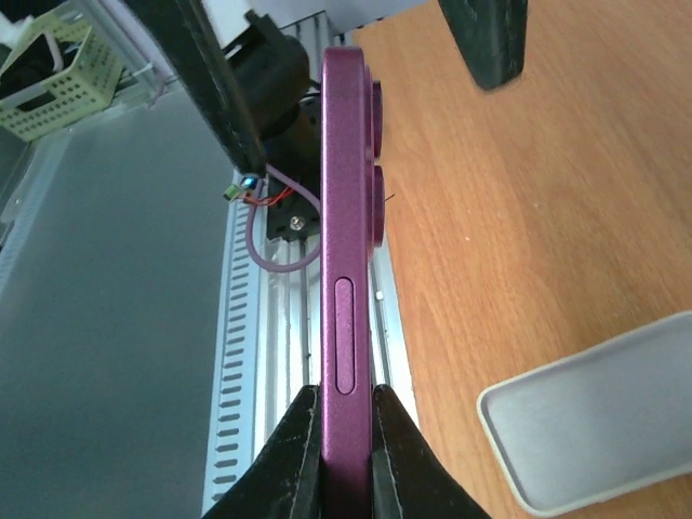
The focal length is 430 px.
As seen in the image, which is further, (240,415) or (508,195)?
(508,195)

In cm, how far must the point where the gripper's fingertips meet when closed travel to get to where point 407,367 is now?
22.7

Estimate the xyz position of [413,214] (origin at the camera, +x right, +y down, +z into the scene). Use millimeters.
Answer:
(63, -38, 382)

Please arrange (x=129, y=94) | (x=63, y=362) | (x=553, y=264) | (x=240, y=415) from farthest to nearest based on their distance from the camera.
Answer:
(x=129, y=94) > (x=63, y=362) > (x=240, y=415) > (x=553, y=264)

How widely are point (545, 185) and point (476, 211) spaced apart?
59 mm

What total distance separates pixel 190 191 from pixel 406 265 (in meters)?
0.298

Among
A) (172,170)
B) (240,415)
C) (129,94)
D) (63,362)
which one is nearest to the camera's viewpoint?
(240,415)

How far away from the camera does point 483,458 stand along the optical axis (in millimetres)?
262

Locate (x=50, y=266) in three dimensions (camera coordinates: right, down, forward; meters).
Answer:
(-0.373, 0.013, 0.536)

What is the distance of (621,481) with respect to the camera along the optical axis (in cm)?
23.1

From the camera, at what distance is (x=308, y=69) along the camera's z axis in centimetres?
36.1

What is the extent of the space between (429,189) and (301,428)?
0.343 metres

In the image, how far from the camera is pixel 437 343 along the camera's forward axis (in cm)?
31.3

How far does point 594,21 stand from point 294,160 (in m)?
0.337

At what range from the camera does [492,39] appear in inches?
3.72

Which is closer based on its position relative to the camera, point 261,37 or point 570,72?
point 261,37

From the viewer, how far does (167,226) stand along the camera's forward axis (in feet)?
1.623

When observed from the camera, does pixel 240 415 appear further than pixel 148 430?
No

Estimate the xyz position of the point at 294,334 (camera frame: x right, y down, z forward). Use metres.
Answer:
(-0.041, 0.066, 0.359)

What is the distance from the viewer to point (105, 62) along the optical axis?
0.729 metres

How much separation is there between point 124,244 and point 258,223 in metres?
0.189

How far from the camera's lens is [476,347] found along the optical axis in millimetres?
300

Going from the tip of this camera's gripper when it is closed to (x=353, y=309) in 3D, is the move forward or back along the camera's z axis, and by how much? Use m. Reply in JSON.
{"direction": "back", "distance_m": 0.029}

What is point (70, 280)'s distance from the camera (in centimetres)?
50.7

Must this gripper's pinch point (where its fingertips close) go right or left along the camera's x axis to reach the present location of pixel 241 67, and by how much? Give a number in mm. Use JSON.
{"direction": "left", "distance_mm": 81}

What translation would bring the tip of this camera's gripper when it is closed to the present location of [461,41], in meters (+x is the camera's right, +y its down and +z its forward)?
(0.030, -0.089, 0.013)

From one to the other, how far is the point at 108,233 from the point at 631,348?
0.551 m
